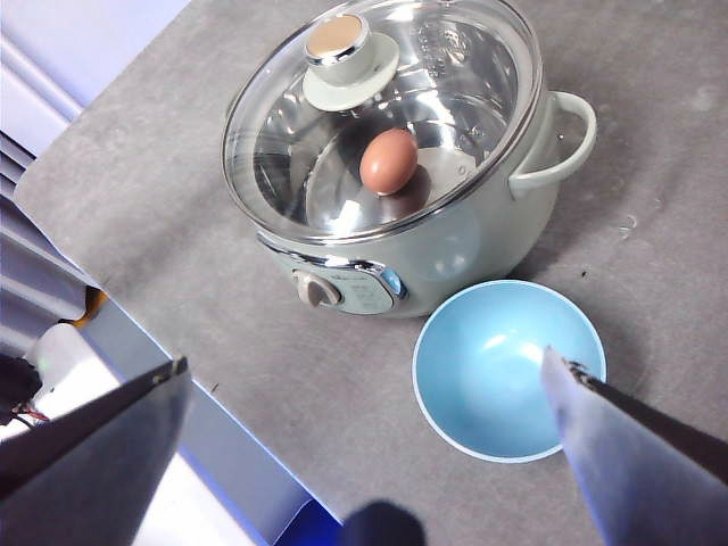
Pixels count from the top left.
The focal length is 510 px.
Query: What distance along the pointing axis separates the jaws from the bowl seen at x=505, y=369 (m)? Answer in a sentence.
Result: The axial distance from the jaws to the bowl seen at x=505, y=369 is 0.207 meters.
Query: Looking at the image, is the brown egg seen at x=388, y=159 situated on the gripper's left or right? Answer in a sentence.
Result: Aligning the TCP with the brown egg seen at x=388, y=159 requires a shift to the right.
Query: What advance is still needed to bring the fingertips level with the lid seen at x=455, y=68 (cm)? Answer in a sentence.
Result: The lid seen at x=455, y=68 lies ahead of the gripper tips, along the gripper axis, by 30.9 centimeters.
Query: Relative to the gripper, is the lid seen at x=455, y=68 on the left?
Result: nope
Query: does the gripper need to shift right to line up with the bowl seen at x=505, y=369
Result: yep
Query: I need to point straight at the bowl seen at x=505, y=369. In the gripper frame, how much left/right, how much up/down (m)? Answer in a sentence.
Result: The alignment correction needed for the bowl seen at x=505, y=369 in the tool frame is 0.097 meters right and 0.129 meters down.
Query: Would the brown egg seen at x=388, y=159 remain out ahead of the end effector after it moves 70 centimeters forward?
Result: nope
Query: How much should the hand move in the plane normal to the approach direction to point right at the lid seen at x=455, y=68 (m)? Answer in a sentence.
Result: The sideways and vertical offset from the gripper's axis to the lid seen at x=455, y=68 is 0.064 meters right and 0.075 meters up.
